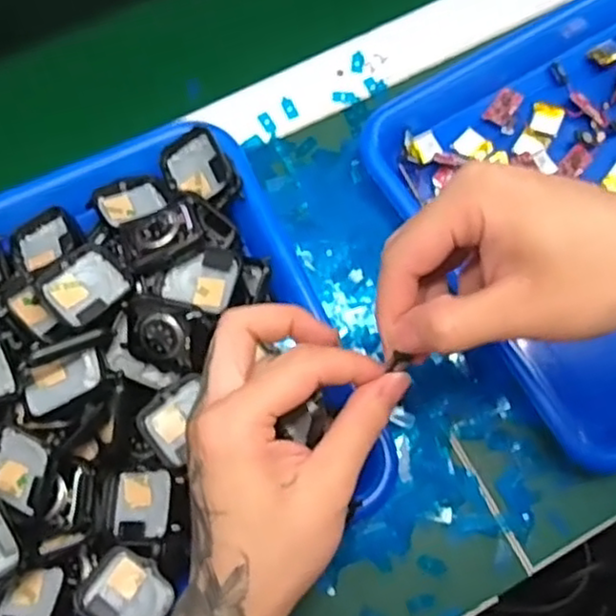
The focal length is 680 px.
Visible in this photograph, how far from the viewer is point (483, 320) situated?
0.252m

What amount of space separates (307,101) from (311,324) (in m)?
0.200

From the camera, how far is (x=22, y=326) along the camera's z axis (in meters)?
0.340

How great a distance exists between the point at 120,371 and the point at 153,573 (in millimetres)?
102

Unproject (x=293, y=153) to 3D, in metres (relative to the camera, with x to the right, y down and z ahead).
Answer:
(-0.009, -0.097, 0.438)

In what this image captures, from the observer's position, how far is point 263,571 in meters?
0.262

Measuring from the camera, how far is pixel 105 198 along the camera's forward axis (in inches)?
15.95

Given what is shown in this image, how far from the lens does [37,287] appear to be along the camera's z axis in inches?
13.95

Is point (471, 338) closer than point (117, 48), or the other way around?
point (471, 338)

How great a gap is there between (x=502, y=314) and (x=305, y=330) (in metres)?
0.089

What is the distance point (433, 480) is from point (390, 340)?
137 mm

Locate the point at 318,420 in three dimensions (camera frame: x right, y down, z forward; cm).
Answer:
(0.5, 4.6, 27.9)

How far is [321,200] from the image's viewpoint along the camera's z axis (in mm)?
427

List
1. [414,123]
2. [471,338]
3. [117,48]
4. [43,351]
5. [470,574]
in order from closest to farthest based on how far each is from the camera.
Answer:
[471,338], [43,351], [470,574], [414,123], [117,48]

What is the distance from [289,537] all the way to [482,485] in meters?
0.159

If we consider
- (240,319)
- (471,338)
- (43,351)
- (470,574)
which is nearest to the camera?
(471,338)

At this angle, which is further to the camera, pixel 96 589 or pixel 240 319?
pixel 96 589

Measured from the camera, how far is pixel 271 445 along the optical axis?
26.6 centimetres

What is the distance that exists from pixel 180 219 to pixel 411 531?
21.2 cm

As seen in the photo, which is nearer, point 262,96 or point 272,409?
point 272,409

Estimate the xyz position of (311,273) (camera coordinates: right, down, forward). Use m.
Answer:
(0.002, -0.020, 0.408)

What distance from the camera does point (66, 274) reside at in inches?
14.35

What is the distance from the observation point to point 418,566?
371 millimetres
